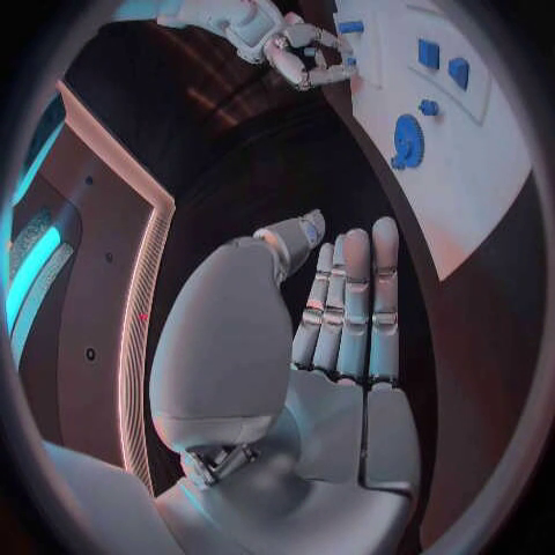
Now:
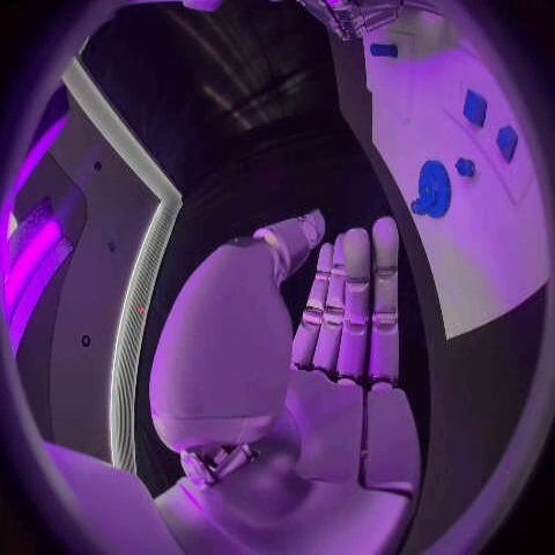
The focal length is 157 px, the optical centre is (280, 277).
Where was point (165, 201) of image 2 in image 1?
[159, 207]
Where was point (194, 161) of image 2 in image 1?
[184, 164]
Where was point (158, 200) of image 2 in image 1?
[152, 207]
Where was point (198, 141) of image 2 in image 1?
[186, 144]
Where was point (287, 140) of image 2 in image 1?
[273, 131]
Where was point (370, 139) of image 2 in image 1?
[351, 113]
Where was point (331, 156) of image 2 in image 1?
[317, 140]
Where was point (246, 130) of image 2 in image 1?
[232, 126]
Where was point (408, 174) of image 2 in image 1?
[386, 135]
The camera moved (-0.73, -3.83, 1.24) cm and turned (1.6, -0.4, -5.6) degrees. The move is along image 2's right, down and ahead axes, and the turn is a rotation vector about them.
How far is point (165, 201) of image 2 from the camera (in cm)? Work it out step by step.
Match in image 1: (159, 207)
Lens distortion: too large to triangulate
Estimated depth ≈ 128.8 cm
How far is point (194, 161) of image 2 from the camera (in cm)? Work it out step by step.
Match in image 1: (184, 164)
Lens distortion: too large to triangulate
Estimated depth ≈ 123.8 cm
